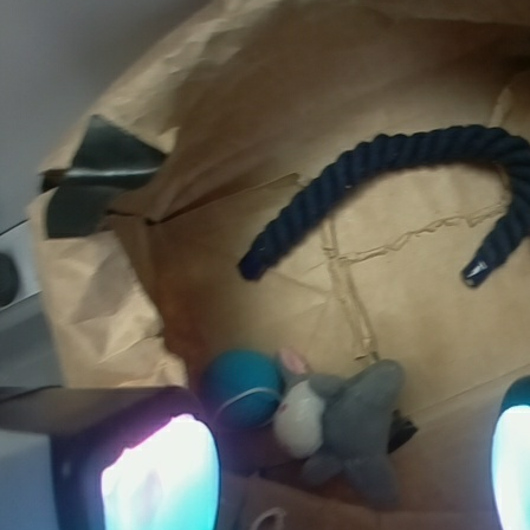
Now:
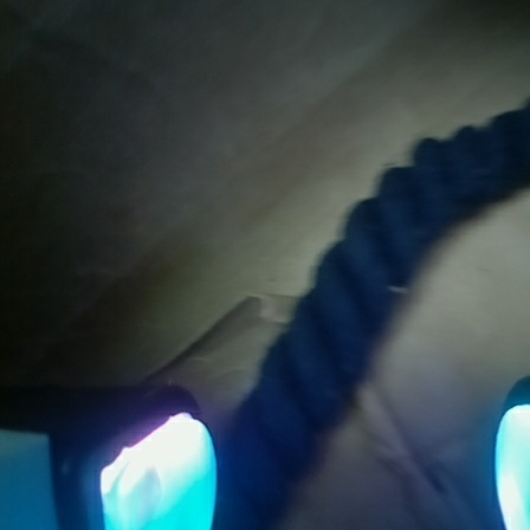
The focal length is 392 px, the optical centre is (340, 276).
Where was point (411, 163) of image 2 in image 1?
[371, 141]
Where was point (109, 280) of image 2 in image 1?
[240, 148]
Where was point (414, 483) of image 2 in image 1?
[334, 264]
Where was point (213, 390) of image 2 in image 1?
[268, 205]
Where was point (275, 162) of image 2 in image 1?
[321, 120]
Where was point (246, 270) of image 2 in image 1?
[295, 162]
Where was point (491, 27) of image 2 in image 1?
[437, 87]
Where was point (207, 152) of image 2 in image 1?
[295, 108]
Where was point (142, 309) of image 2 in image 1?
[249, 164]
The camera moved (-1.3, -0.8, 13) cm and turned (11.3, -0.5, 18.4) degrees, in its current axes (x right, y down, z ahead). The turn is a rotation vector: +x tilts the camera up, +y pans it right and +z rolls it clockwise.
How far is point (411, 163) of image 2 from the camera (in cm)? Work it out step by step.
In image 1: (371, 141)
Lens distortion: small
Corrected for the turn = (371, 141) rotated by (-11.3, 0.5, -18.4) degrees = (343, 219)
Disparity in x = 343 − 411 = -68 px
Pixels from centre = 343 − 340 = 3 px
Depth = (focal length × move right − pixels from centre × move ahead) ÷ disparity = (392 × (-1.3) − 3 × 13) ÷ (-68) = (-509.6 − 39) ÷ (-68) = -548.6 ÷ (-68) = 8.1 cm
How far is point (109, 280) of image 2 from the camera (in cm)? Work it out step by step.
In image 1: (240, 148)
Lens distortion: too large to triangulate
Estimated depth ≈ 8.4 cm
